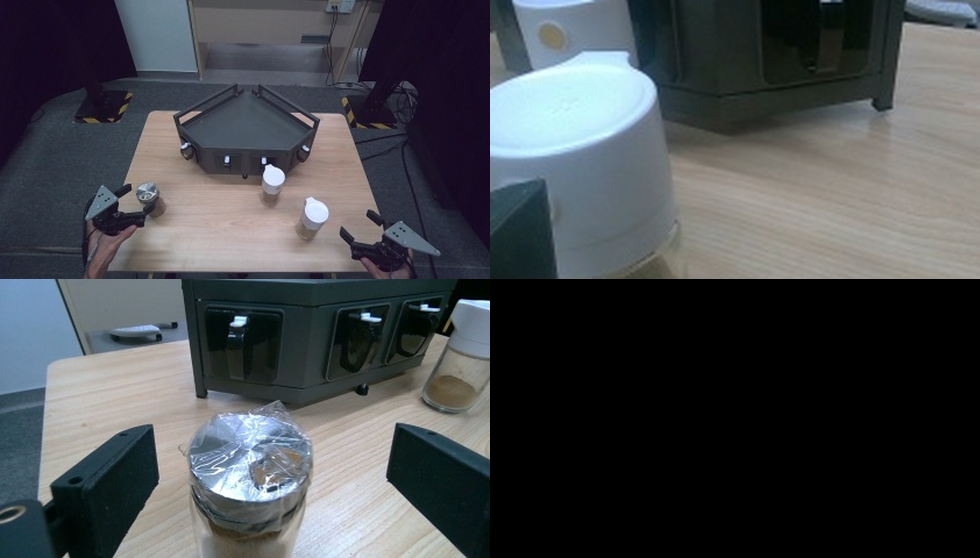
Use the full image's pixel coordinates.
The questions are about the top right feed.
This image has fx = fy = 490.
> Which one is farther, camera-wise: pixel (x=704, y=34) or pixel (x=497, y=115)?
pixel (x=704, y=34)
> What's the distance from my viewpoint to pixel (x=606, y=253)? (in mm)
155
> Which of these two is further from the camera: pixel (x=573, y=244), pixel (x=902, y=54)?
pixel (x=902, y=54)
> i need the depth for pixel (x=891, y=141)
(in mm)
371
